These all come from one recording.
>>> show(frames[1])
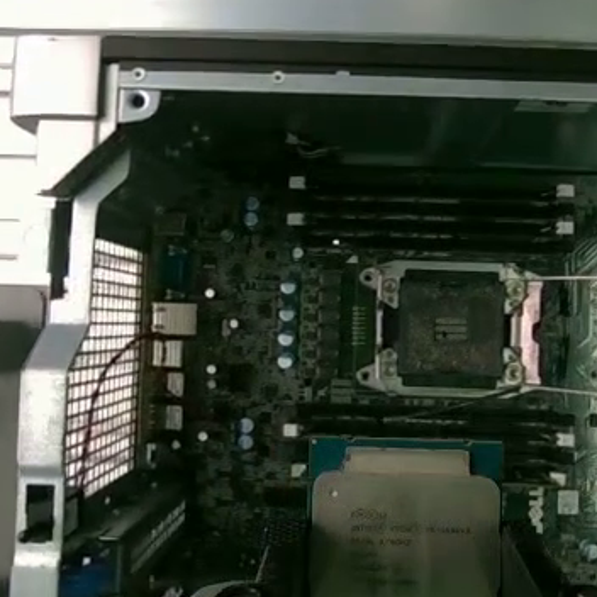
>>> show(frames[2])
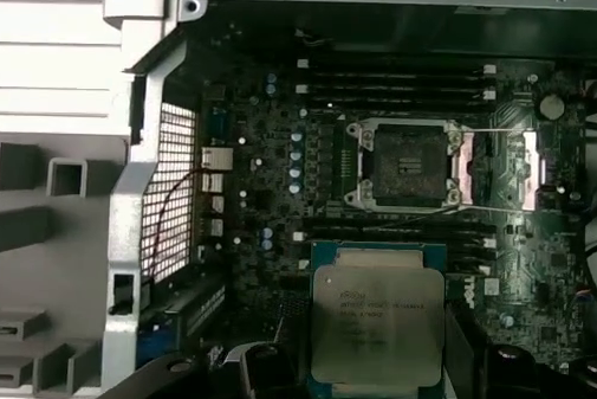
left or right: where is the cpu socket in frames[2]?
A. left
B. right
B. right

